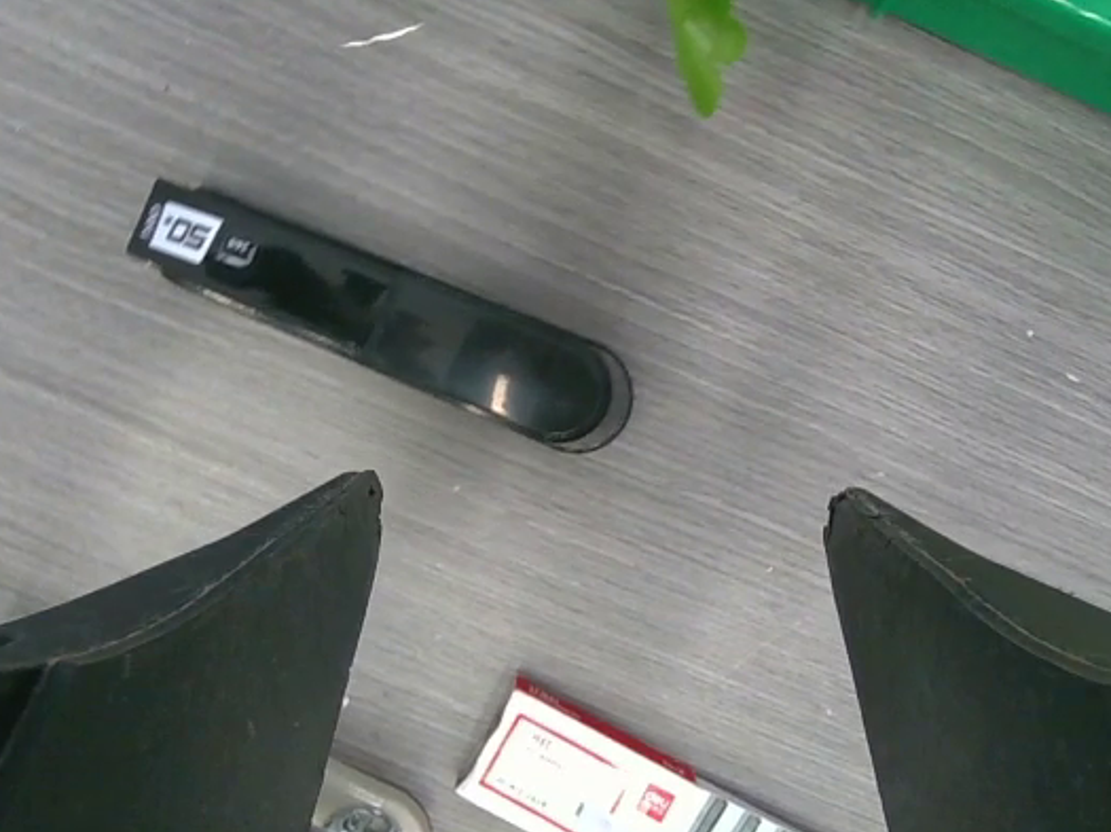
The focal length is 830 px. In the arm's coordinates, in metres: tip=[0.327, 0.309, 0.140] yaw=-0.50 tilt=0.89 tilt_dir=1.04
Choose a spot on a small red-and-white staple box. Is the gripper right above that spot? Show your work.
Small red-and-white staple box: pixel (646, 814)
Where the gripper would land: (588, 461)
Error right in the picture ≈ 0.019 m
Error up in the picture ≈ -0.113 m
Picture right, in the arm's axes = (cos(yaw), sin(yaw)) = (cos(-0.50), sin(-0.50)) = (0.878, -0.479)
Picture up, in the arm's axes = (-sin(yaw), cos(yaw)) = (0.479, 0.878)
Move = error right * picture right + error up * picture up = 0.019 * (0.878, -0.479) + (-0.113) * (0.479, 0.878) = (-0.037, -0.108) m
Goal = tip + move = (0.327, 0.309) + (-0.037, -0.108) = (0.290, 0.201) m
Length of the move = sqrt((-0.037)^2 + (-0.108)^2) = 0.114 m
Lined up (within 0.02 m)? 0.114 >= 0.02, so no
